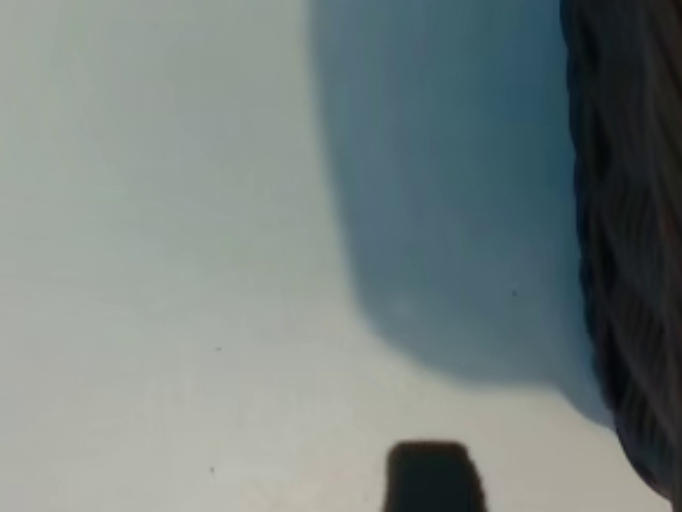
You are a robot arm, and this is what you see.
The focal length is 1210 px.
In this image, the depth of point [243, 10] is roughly 30.8 centimetres.
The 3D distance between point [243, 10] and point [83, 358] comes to 9.9 centimetres.
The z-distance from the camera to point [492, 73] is 32.6 centimetres.
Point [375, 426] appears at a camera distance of 33.7 centimetres.
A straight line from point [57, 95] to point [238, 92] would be 4.6 centimetres long.
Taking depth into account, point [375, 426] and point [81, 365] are 8.1 centimetres apart.
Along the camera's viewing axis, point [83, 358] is 31.7 centimetres out.
